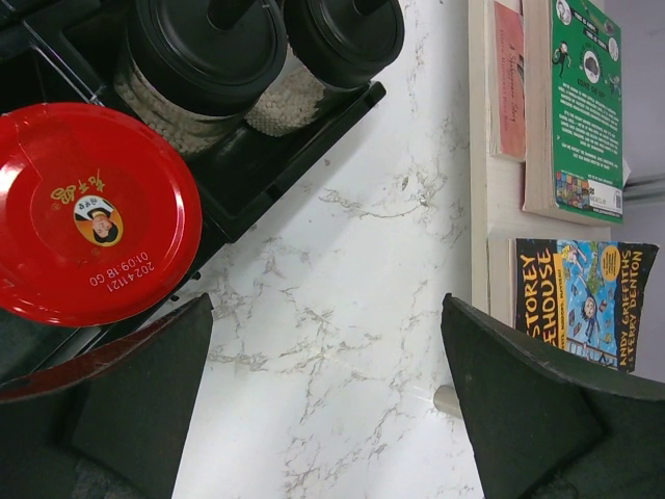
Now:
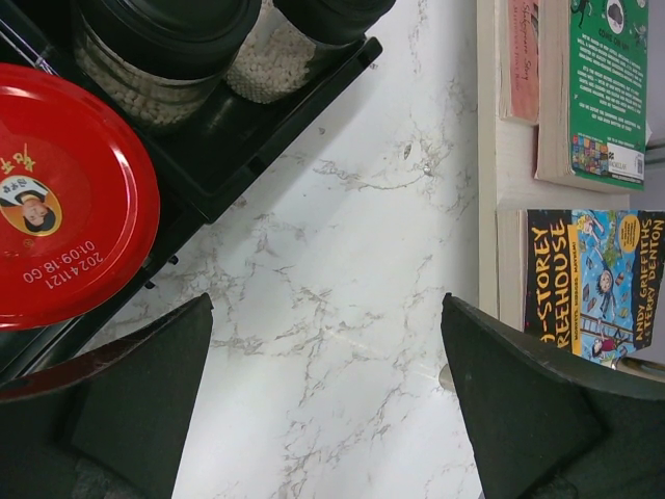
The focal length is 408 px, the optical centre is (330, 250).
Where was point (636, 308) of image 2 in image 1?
[619, 334]
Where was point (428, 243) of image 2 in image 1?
[424, 269]
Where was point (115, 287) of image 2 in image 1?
[162, 293]
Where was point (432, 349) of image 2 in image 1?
[428, 371]
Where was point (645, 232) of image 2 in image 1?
[625, 262]
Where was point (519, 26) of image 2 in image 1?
[506, 74]
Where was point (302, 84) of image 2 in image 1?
[312, 121]
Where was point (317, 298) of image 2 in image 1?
[319, 319]
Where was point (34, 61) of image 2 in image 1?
[89, 98]
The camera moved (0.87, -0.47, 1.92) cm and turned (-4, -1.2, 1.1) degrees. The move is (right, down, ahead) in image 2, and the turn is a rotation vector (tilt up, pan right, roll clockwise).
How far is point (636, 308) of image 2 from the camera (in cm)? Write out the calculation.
Same point in image 1: (619, 334)
Lens distortion: small
Corrected for the turn = (619, 334) rotated by (4, 1.2, -1.1) degrees = (630, 300)
Parallax in y = 300 - 308 = -8 px, too small to triangulate
Depth by eye: about 35.7 cm
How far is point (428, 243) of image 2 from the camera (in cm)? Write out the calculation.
Same point in image 1: (424, 269)
Lens distortion: small
Corrected for the turn = (424, 269) rotated by (4, 1.2, -1.1) degrees = (433, 239)
Parallax in x = 433 - 428 = 5 px, too small to triangulate
Depth by eye: about 35.0 cm
